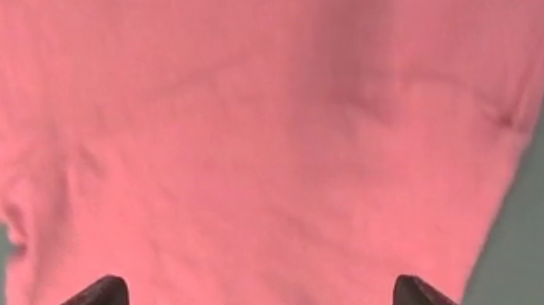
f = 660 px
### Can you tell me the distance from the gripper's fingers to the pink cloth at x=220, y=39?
12.6 cm

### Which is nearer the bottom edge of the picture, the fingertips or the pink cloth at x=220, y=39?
the fingertips

